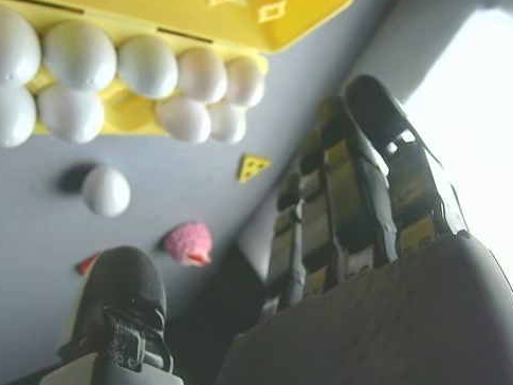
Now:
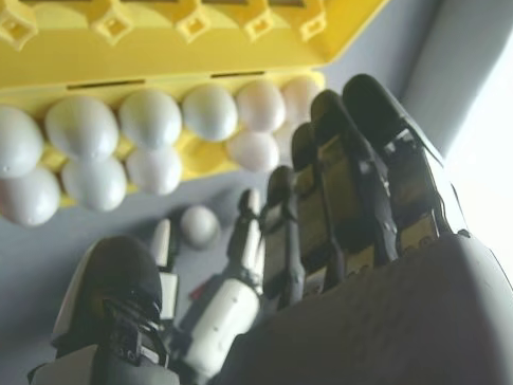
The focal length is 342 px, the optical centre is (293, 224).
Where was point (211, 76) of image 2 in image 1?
[157, 29]
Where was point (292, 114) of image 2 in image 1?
[232, 92]
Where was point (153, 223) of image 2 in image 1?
[52, 175]
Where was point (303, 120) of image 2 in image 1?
[242, 100]
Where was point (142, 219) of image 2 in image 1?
[40, 167]
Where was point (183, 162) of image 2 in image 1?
[105, 113]
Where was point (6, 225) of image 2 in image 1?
out of view
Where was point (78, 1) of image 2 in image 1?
out of view
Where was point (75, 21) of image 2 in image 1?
out of view
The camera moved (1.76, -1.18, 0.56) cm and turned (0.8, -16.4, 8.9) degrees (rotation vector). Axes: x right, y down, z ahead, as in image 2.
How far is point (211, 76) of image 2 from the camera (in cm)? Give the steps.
Match in image 1: (157, 29)
Lens distortion: small
Without the rotation = (157, 29) rotated by (-0.8, 16.4, -8.9) degrees = (236, 64)
Shift in x = 236 - 211 = 25 px
Pixels from centre = 236 - 293 = -57 px
Depth = (focal length × move right - pixels from centre × move ahead) / shift = (342 × 1.76 - (-57) × 0.56) / 25 = (601.92 - (-31.92)) / 25 = 633.84 / 25 = 25.4 cm
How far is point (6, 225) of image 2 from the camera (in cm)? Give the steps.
Match in image 1: out of view, so can't triangulate
Estimated depth ≈ 26.9 cm
